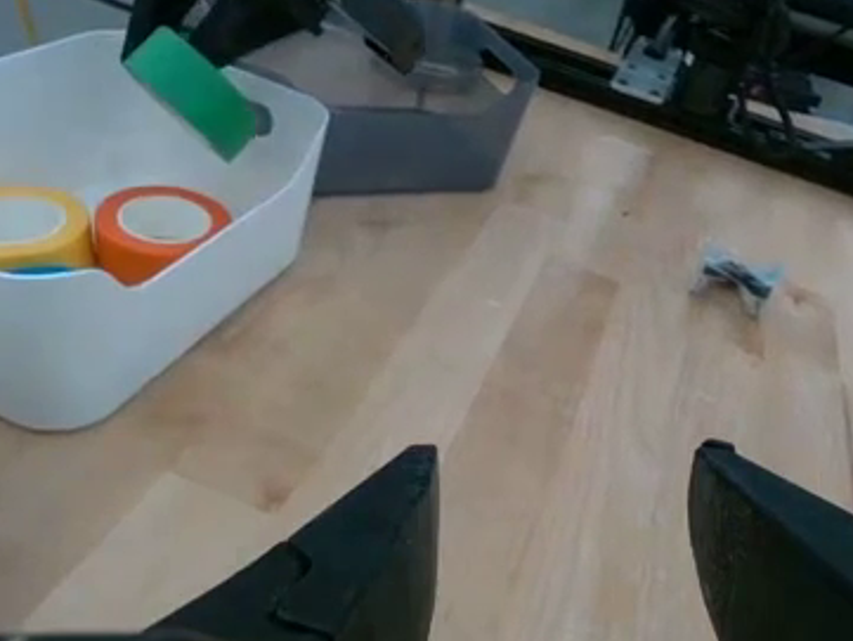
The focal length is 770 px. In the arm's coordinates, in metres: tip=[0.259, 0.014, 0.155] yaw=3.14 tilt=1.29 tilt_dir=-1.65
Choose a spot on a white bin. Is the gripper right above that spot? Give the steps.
White bin: pixel (43, 119)
Going straight down, the gripper lands: below the picture
Error right in the picture ≈ -0.209 m
Error up in the picture ≈ 0.290 m
Picture right, in the arm's axes = (cos(yaw), sin(yaw)) = (cos(3.14), sin(3.14)) = (-1.000, 0.002)
Picture up, in the arm's axes = (-sin(yaw), cos(yaw)) = (-0.002, -1.000)
Move = error right × picture right + error up × picture up = -0.209 × (-1.000, 0.002) + 0.290 × (-0.002, -1.000) = (0.208, -0.290) m
Target = tip + move = (0.259, 0.014) + (0.208, -0.290) = (0.467, -0.276) m
Length of the move = √(0.208² + (-0.290)²) = 0.357 m
Lined up (within 0.02 m)? 0.357 ≥ 0.02, so no
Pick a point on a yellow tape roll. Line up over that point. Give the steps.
Yellow tape roll: pixel (12, 225)
Going straight down, the gripper lands: below the picture
Error right in the picture ≈ -0.193 m
Error up in the picture ≈ 0.220 m
Picture right, in the arm's axes = (cos(yaw), sin(yaw)) = (cos(3.14), sin(3.14)) = (-1.000, 0.002)
Picture up, in the arm's axes = (-sin(yaw), cos(yaw)) = (-0.002, -1.000)
Move = error right × picture right + error up × picture up = -0.193 × (-1.000, 0.002) + 0.220 × (-0.002, -1.000) = (0.193, -0.220) m
Target = tip + move = (0.259, 0.014) + (0.193, -0.220) = (0.452, -0.206) m
Length of the move = √(0.193² + (-0.220)²) = 0.293 m
Lined up already (within 0.02 m)? 0.293 ≥ 0.02, so no
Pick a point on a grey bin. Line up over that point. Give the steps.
Grey bin: pixel (426, 124)
Going straight down, the gripper lands: below the picture
Error right in the picture ≈ -0.024 m
Error up in the picture ≈ 0.367 m
Picture right, in the arm's axes = (cos(yaw), sin(yaw)) = (cos(3.14), sin(3.14)) = (-1.000, 0.002)
Picture up, in the arm's axes = (-sin(yaw), cos(yaw)) = (-0.002, -1.000)
Move = error right × picture right + error up × picture up = -0.024 × (-1.000, 0.002) + 0.367 × (-0.002, -1.000) = (0.023, -0.367) m
Target = tip + move = (0.259, 0.014) + (0.023, -0.367) = (0.282, -0.353) m
Length of the move = √(0.023² + (-0.367)²) = 0.368 m
Lined up already (within 0.02 m)? 0.368 ≥ 0.02, so no
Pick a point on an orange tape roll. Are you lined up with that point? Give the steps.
Orange tape roll: pixel (154, 221)
Going straight down, the gripper lands: below the picture
Error right in the picture ≈ -0.140 m
Error up in the picture ≈ 0.245 m
Picture right, in the arm's axes = (cos(yaw), sin(yaw)) = (cos(3.14), sin(3.14)) = (-1.000, 0.002)
Picture up, in the arm's axes = (-sin(yaw), cos(yaw)) = (-0.002, -1.000)
Move = error right × picture right + error up × picture up = -0.140 × (-1.000, 0.002) + 0.245 × (-0.002, -1.000) = (0.140, -0.245) m
Target = tip + move = (0.259, 0.014) + (0.140, -0.245) = (0.399, -0.231) m
Length of the move = √(0.140² + (-0.245)²) = 0.282 m
Lined up (within 0.02 m)? 0.282 ≥ 0.02, so no
